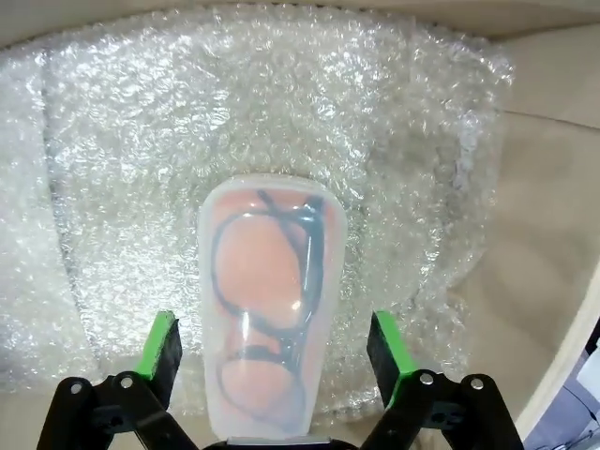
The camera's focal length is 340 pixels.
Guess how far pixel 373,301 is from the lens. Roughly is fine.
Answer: 6 inches
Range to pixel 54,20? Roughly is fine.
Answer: 4 inches
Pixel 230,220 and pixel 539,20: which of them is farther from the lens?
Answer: pixel 230,220
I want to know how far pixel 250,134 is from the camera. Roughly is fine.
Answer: 6 inches
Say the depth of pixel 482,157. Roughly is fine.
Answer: 5 inches
